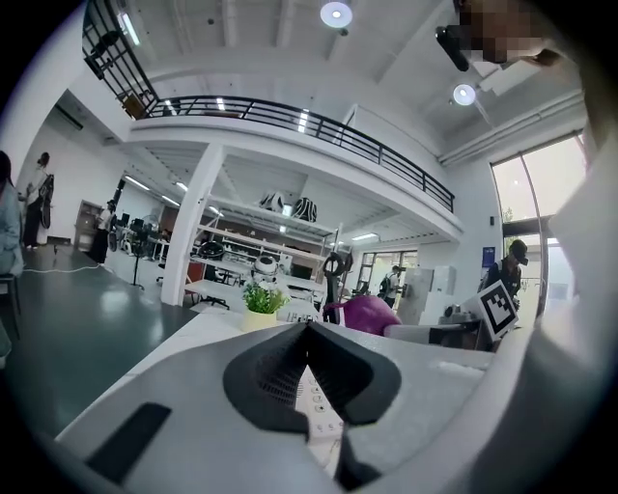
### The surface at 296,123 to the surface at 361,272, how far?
16 feet

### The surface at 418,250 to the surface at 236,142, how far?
16 feet

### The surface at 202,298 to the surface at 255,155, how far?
9 feet

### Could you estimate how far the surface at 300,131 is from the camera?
7 feet

